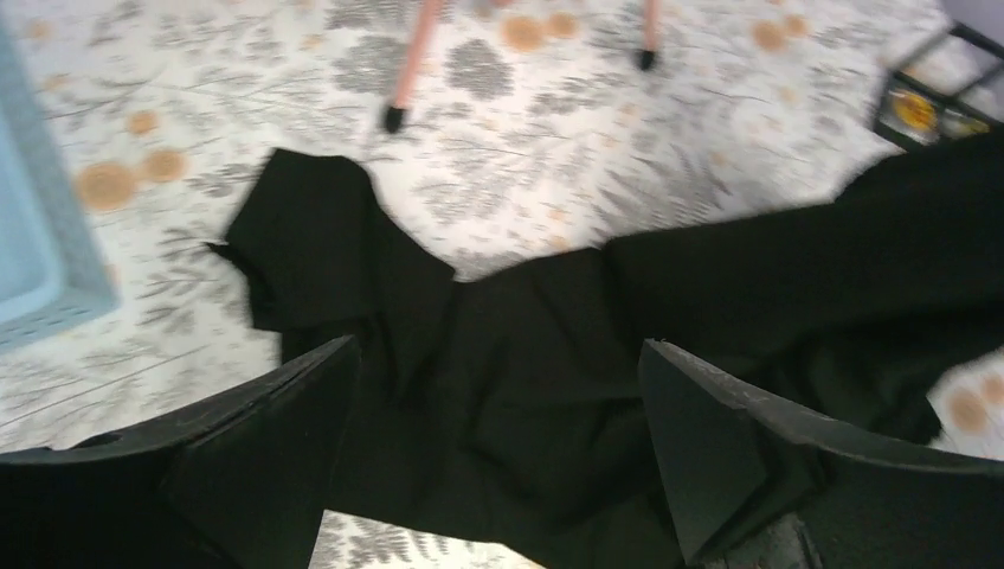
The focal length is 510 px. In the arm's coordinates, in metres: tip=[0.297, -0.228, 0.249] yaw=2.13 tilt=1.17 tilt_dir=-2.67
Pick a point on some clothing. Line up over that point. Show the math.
Clothing: pixel (835, 299)
Spot straight below the gripper: (437, 402)
Offset right in the picture ≈ 0.222 m
Offset up in the picture ≈ 0.055 m
Picture right, in the arm's axes = (cos(yaw), sin(yaw)) = (cos(2.13), sin(2.13)) = (-0.531, 0.848)
Picture up, in the arm's axes = (-sin(yaw), cos(yaw)) = (-0.848, -0.531)
Move = offset right × picture right + offset up × picture up = 0.222 × (-0.531, 0.848) + 0.055 × (-0.848, -0.531) = (-0.165, 0.159) m
Goal = tip + move = (0.297, -0.228) + (-0.165, 0.159) = (0.132, -0.069) m
Distance to move = √((-0.165)² + 0.159²) = 0.229 m
Lined up to begin with (within 0.02 m)? 0.229 ≥ 0.02, so no
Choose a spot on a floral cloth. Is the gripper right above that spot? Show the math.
Floral cloth: pixel (559, 151)
Spot straight below the gripper: (437, 402)
Offset right in the picture ≈ 0.098 m
Offset up in the picture ≈ 0.216 m
Picture right, in the arm's axes = (cos(yaw), sin(yaw)) = (cos(2.13), sin(2.13)) = (-0.531, 0.848)
Picture up, in the arm's axes = (-sin(yaw), cos(yaw)) = (-0.848, -0.531)
Move = offset right × picture right + offset up × picture up = 0.098 × (-0.531, 0.848) + 0.216 × (-0.848, -0.531) = (-0.235, -0.032) m
Goal = tip + move = (0.297, -0.228) + (-0.235, -0.032) = (0.062, -0.260) m
Distance to move = √((-0.235)² + (-0.032)²) = 0.237 m
Lined up (within 0.02 m)? 0.237 ≥ 0.02, so no
